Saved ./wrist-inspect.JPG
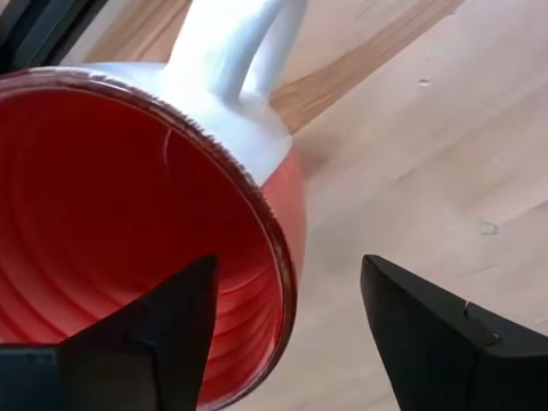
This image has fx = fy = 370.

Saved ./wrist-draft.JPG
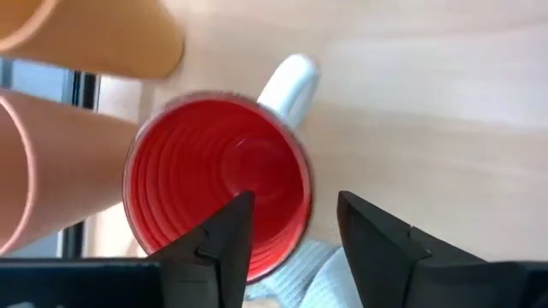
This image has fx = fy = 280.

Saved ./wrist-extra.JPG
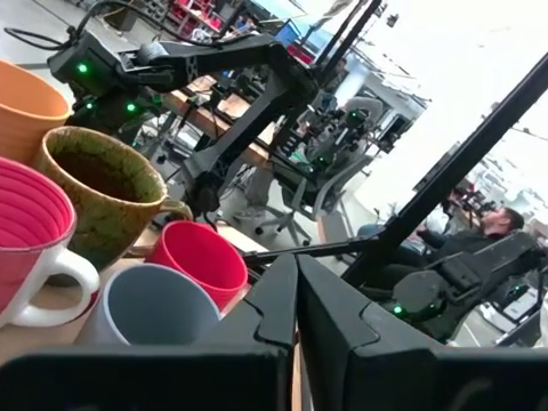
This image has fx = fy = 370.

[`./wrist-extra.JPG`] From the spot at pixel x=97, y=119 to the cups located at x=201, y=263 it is 23.4 centimetres.
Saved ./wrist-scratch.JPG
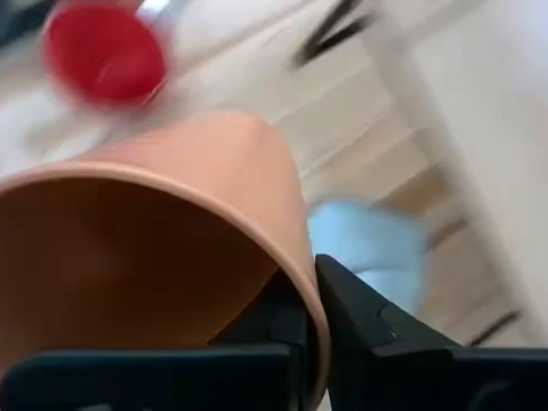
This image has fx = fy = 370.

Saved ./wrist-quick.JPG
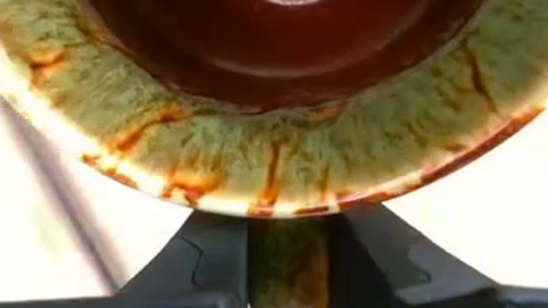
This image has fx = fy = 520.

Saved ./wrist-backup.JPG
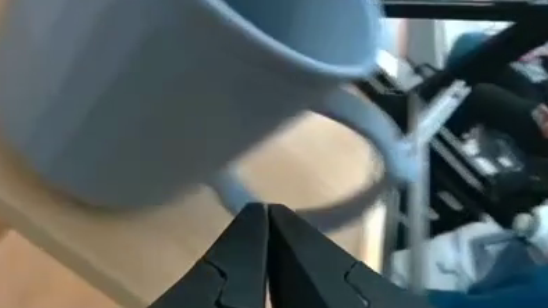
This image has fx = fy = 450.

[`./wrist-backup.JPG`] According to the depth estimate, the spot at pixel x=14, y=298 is 24.6 centimetres from the camera.
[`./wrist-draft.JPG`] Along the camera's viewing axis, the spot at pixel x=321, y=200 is 21.8 centimetres out.
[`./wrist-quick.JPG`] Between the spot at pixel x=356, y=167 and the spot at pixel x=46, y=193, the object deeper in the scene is the spot at pixel x=46, y=193.
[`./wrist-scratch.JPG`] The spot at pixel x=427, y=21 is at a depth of 44.2 centimetres.
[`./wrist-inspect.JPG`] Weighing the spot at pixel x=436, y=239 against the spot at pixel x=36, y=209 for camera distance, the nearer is the spot at pixel x=36, y=209.
